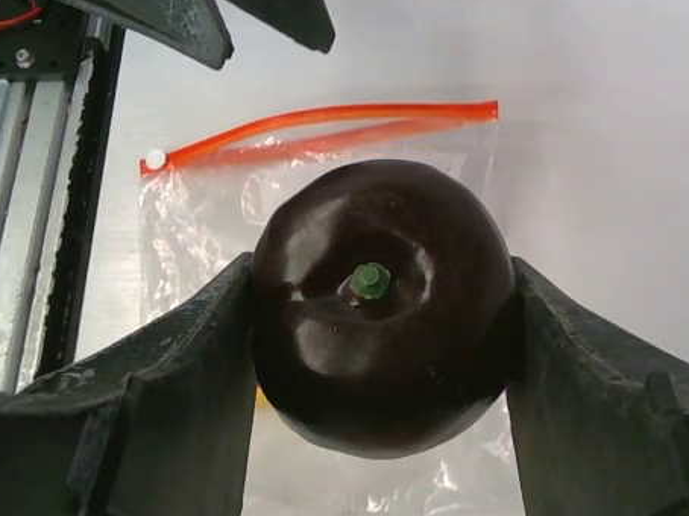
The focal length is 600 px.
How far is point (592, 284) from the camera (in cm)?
41.6
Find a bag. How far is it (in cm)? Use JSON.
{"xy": [208, 217], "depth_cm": 42.2}
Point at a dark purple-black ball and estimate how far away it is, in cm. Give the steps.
Position in the image: (386, 301)
Edge pixels: (386, 160), (386, 457)
Size in the image = 457 − 160 = 297 px
True size ≈ 5.9 cm
Depth = focal length × true size ÷ size in the image = 600 × 5.9 ÷ 297 = 11.9 cm
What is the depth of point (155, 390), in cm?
7.2
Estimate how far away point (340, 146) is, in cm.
41.8
